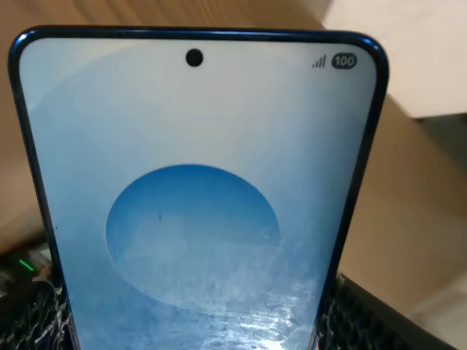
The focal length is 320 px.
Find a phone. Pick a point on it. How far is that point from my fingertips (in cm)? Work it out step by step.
Where the fingertips would meet: at (193, 287), depth ≈ 9.5 cm
Phone: at (197, 127), depth ≈ 7.5 cm
Forward = object depth − fingertip depth = 7.5 − 9.5 = -2.0 cm
Right of the fingertips ≈ 0.1 cm
Down from the fingertips ≈ -4.5 cm
Total distance = √(forward² + right² + down²) = √((-2.0)² + 0.1² + (-4.5)²) = 4.9 cm
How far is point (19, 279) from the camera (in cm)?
50.9
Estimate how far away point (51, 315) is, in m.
0.091
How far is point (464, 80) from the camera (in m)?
0.541
